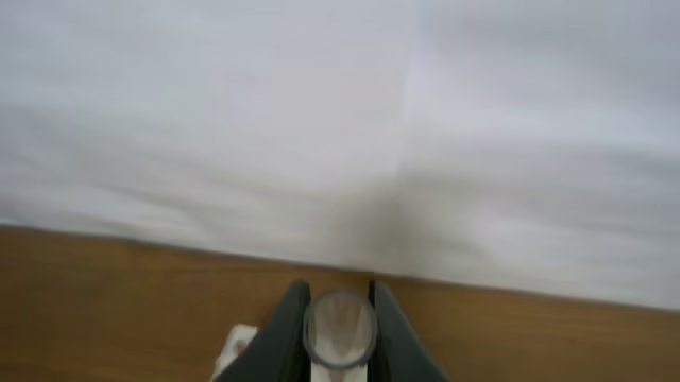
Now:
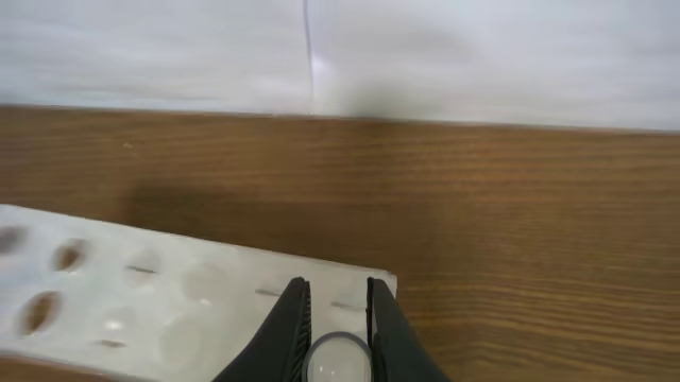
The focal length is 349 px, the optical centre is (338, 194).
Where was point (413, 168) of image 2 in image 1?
[447, 315]
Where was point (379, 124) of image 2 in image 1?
[424, 281]
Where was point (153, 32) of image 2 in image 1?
[297, 223]
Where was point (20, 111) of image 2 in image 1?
[194, 251]
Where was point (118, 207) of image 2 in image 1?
[255, 324]
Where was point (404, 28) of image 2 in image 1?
[442, 235]
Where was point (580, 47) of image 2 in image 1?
[550, 252]
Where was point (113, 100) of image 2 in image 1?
[253, 250]
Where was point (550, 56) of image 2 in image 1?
[532, 255]
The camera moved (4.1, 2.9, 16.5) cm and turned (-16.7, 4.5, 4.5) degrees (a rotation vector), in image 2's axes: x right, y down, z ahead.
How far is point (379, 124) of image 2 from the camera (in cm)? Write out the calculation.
In image 1: (424, 281)
Lens distortion: small
Without the rotation = (424, 281) rotated by (16.7, -4.5, -4.5) degrees = (396, 171)
Shift in y = 171 - 124 = 47 px
Pixels from centre = 171 - 194 = -23 px
Depth = (focal length × move down - pixels from centre × move ahead) / shift = (349 × 2.9 - (-23) × 16.5) / 47 = (1012.1 - (-379.5)) / 47 = 1391.6 / 47 = 29.6 cm
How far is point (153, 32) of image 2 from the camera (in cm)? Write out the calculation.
In image 1: (297, 223)
Lens distortion: small
Without the rotation = (297, 223) rotated by (16.7, -4.5, -4.5) degrees = (266, 124)
Shift in x = 266 - 153 = 113 px
Pixels from centre = 266 - 338 = -72 px
Depth = (focal length × move right - pixels from centre × move ahead) / shift = (349 × 4.1 - (-72) × 16.5) / 113 = (1430.9 - (-1188)) / 113 = 2618.9 / 113 = 23.2 cm
